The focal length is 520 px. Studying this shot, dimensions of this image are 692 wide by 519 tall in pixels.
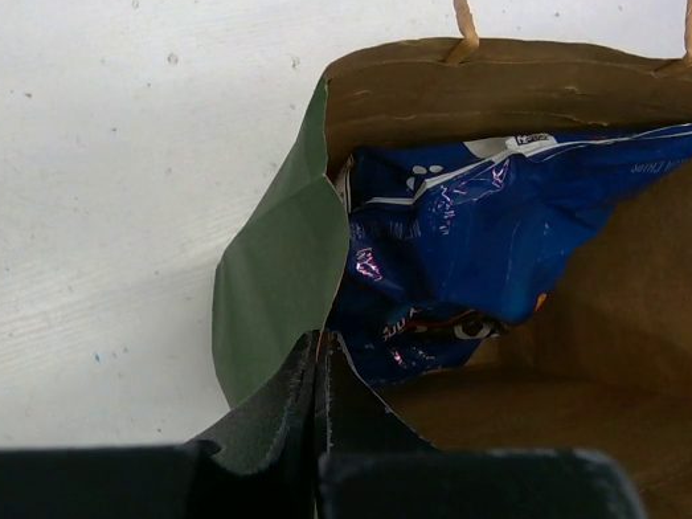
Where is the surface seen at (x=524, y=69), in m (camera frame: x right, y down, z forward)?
(0.055, -0.059, 0.158)

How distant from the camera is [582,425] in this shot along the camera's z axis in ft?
0.88

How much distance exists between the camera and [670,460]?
0.23 meters

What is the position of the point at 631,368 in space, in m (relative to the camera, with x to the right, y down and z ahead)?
(0.150, 0.057, 0.268)

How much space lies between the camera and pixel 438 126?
0.612 ft

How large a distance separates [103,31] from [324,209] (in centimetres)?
30.9

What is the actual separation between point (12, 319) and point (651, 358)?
1.228ft

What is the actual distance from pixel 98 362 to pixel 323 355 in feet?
0.90

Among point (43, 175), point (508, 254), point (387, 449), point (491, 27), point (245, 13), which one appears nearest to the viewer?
point (387, 449)

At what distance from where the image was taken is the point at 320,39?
0.40m

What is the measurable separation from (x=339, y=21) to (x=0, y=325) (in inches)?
12.82

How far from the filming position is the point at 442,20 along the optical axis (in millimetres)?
434

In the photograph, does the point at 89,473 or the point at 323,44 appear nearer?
the point at 89,473

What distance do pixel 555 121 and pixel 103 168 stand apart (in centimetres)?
29.3

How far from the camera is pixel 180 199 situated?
0.36 meters

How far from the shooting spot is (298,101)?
393mm

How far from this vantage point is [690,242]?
22.3 centimetres

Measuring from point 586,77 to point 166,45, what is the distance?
307 millimetres

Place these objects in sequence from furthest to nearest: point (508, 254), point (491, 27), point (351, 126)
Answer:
point (491, 27) → point (508, 254) → point (351, 126)

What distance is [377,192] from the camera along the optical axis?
0.20m

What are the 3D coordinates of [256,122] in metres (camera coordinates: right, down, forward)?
(-0.067, -0.102, 0.383)

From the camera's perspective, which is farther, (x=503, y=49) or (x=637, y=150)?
(x=637, y=150)

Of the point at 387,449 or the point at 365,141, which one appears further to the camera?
the point at 365,141
